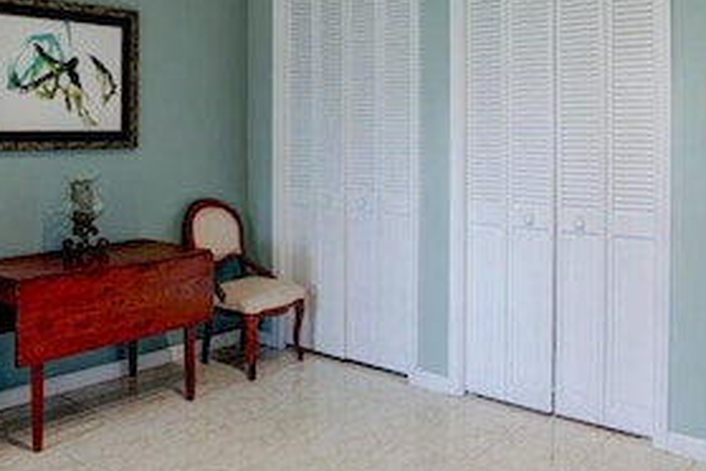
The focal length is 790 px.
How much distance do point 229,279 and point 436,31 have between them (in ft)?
6.22

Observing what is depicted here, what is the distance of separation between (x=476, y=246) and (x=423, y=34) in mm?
1068

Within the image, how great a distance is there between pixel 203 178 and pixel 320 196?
681 millimetres

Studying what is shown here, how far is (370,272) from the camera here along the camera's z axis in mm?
4290

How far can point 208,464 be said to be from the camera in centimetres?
316

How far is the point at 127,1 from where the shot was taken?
396 centimetres

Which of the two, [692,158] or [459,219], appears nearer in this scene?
[692,158]

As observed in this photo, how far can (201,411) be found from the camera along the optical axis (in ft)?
12.2

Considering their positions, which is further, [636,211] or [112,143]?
[112,143]

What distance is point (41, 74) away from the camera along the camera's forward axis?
362 centimetres

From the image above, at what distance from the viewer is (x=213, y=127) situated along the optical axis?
4523 millimetres

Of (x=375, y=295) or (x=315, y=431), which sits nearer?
(x=315, y=431)

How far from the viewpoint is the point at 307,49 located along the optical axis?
4360mm

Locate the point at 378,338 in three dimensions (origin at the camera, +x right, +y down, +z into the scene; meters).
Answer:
(0.13, 0.52, 4.31)

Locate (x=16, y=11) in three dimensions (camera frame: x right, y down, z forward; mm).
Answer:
(-1557, -1035, 3464)

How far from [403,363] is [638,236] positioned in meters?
1.41

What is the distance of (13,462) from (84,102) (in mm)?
1685

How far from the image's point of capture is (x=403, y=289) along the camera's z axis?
13.7 feet

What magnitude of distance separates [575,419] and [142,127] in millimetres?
2541

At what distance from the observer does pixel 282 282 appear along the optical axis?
4354 millimetres

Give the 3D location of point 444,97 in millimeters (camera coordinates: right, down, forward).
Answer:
(439, -680, 3821)
